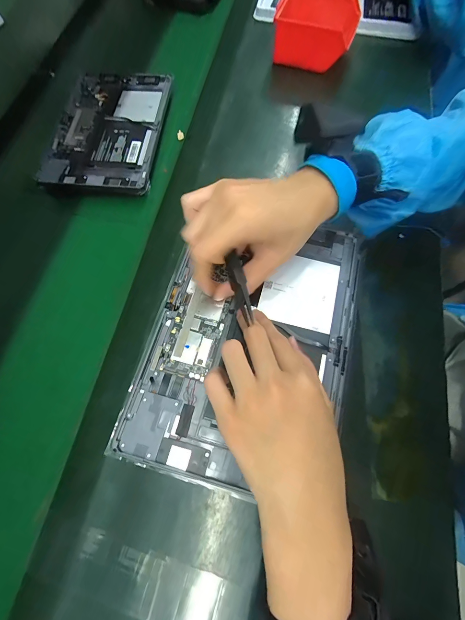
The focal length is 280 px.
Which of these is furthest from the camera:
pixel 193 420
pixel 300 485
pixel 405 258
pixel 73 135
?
pixel 73 135

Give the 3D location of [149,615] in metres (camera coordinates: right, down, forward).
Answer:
(-0.074, 0.274, 0.250)

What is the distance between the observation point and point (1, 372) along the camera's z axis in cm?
36.1

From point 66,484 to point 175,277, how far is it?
0.241 meters

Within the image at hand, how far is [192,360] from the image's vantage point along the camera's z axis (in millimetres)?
245

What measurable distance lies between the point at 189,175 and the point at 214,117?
0.134m

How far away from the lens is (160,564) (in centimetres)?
26.5

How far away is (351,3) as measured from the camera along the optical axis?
0.485 m

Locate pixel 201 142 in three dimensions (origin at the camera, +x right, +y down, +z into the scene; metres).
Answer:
(-0.051, -0.272, 0.452)

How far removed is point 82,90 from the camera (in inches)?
19.33

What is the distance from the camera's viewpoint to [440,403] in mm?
318

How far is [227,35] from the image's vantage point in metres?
0.598

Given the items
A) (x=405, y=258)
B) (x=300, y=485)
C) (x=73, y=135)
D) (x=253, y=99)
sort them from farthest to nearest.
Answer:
(x=253, y=99) → (x=73, y=135) → (x=405, y=258) → (x=300, y=485)

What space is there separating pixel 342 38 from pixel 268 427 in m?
0.607

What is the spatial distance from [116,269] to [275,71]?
1.609 feet

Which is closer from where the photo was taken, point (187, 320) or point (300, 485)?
point (300, 485)

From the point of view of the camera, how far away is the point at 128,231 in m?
0.418

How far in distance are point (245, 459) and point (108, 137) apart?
1.647 ft

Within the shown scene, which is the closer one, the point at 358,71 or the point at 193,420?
the point at 193,420

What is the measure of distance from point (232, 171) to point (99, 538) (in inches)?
19.05

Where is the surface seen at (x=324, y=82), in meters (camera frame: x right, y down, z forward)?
(0.177, -0.440, 0.540)

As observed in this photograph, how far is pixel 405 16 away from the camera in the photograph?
0.548 meters

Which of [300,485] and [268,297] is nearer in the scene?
[300,485]
